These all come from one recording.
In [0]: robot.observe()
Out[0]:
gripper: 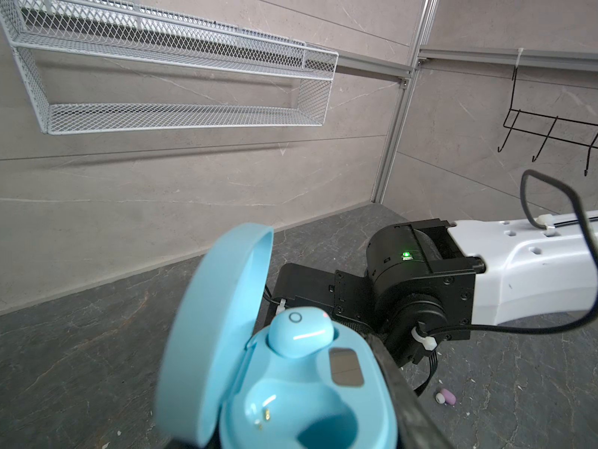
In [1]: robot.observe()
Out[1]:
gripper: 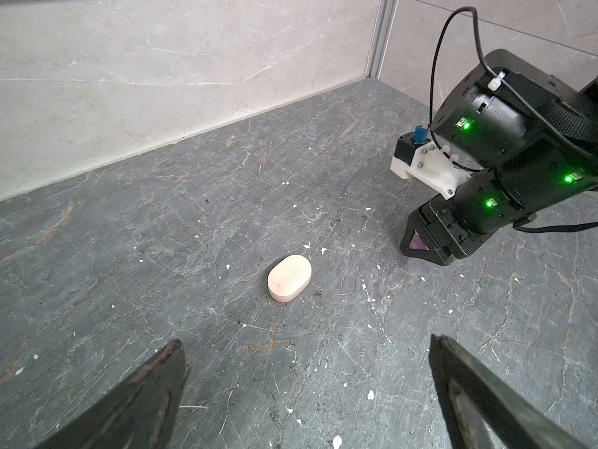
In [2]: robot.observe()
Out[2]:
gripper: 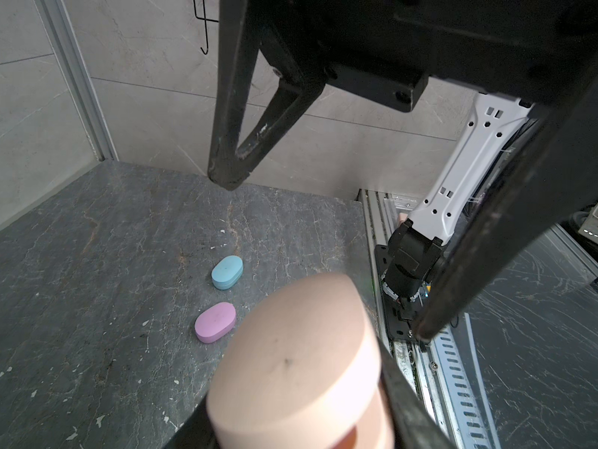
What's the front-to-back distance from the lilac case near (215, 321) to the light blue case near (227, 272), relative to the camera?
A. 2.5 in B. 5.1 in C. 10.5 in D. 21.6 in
A
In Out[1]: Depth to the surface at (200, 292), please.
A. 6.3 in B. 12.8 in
B
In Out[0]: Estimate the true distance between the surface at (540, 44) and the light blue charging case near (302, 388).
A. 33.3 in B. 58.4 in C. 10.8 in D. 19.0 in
A
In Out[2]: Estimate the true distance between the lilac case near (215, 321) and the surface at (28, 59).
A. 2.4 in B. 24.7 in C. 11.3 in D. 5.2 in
B
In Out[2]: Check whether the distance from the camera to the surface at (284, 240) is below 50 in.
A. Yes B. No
A
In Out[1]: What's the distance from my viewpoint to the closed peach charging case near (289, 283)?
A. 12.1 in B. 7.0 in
A
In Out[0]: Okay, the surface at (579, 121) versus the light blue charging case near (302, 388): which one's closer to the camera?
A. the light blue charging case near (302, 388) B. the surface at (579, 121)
A
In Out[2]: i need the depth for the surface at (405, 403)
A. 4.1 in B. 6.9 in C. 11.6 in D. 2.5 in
D
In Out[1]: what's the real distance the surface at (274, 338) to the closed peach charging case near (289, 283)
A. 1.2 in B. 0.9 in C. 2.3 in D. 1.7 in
C
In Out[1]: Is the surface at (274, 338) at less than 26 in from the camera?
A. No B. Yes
B
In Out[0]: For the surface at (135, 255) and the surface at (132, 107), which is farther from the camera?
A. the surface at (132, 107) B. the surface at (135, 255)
B
